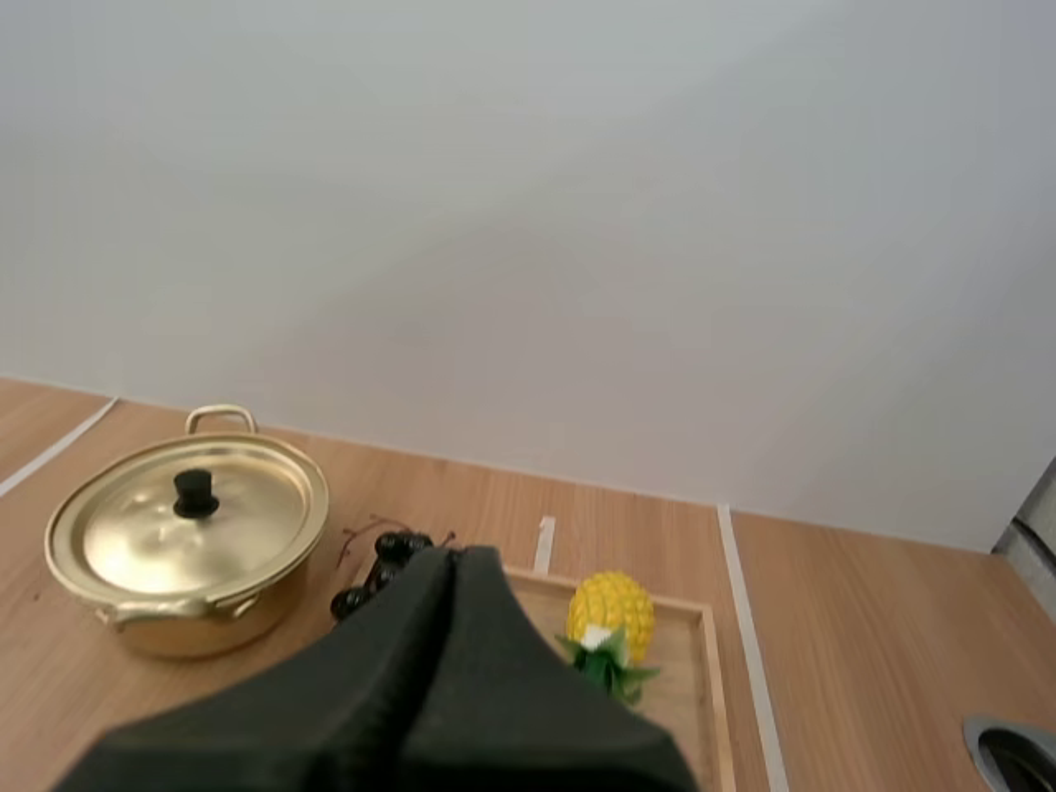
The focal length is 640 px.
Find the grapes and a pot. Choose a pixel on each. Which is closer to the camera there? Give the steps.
Grapes: at (378, 570), depth: about 44.7 cm
Pot: at (187, 533), depth: about 40.2 cm
Depths: 40.2 < 44.7
Closer to the camera: pot
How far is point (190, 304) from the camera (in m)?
0.576
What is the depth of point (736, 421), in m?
0.566
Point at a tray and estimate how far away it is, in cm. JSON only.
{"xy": [685, 680], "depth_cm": 43.2}
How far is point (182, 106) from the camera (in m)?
0.485
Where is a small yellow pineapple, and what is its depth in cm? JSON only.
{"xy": [609, 616], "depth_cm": 40.1}
